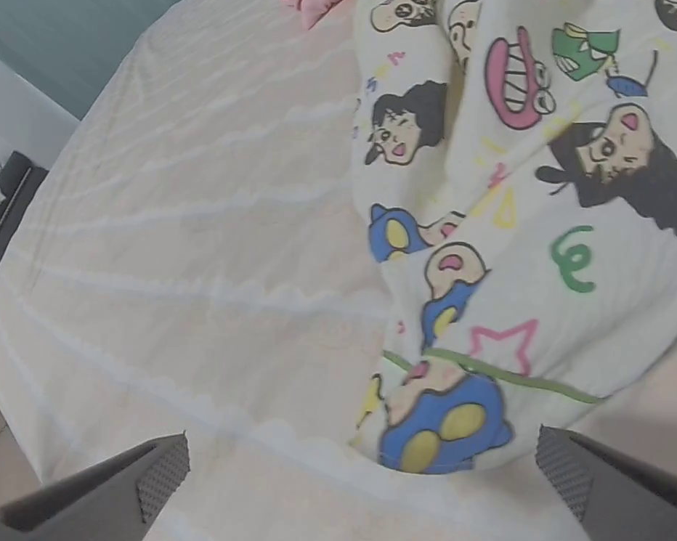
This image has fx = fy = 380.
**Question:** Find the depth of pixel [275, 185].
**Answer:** About 273 mm.

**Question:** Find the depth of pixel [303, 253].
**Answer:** About 227 mm.

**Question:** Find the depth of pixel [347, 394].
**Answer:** About 173 mm.

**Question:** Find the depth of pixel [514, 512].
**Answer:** About 115 mm.

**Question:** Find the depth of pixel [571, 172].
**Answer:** About 124 mm.

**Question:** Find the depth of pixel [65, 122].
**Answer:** About 2193 mm.

